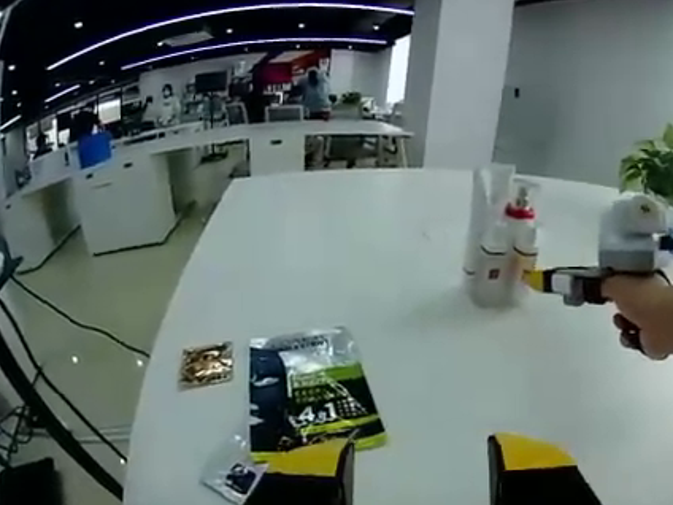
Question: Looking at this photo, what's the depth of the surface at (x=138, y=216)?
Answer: Its depth is about 2.344 meters.

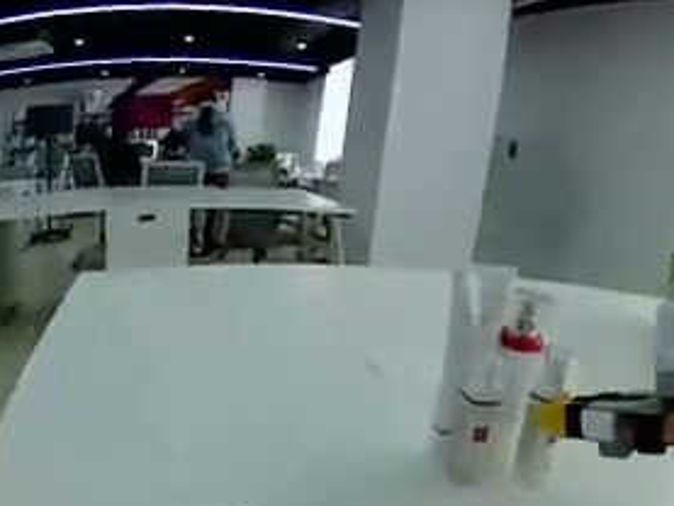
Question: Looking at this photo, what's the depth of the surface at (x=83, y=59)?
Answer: Its depth is about 5.486 meters.

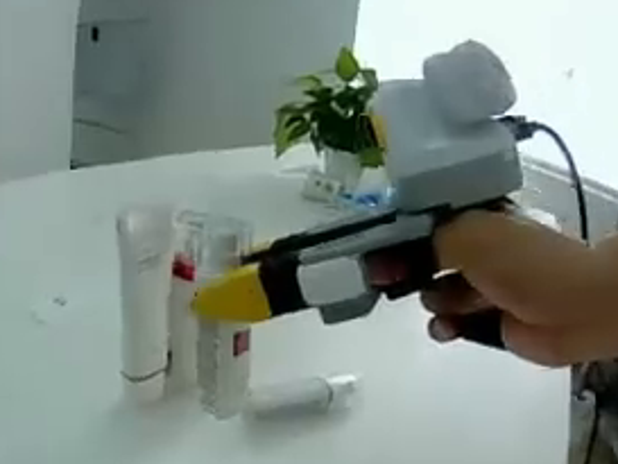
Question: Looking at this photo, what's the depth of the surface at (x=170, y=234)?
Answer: Its depth is about 0.377 meters.

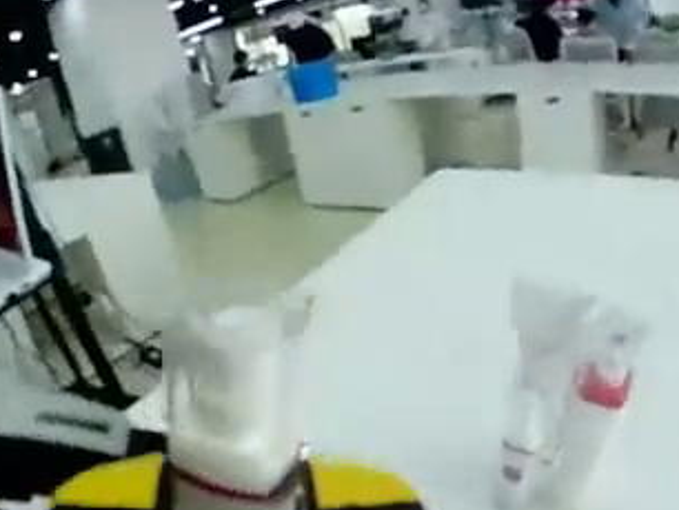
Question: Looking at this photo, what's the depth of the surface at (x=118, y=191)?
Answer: Its depth is about 1.886 meters.

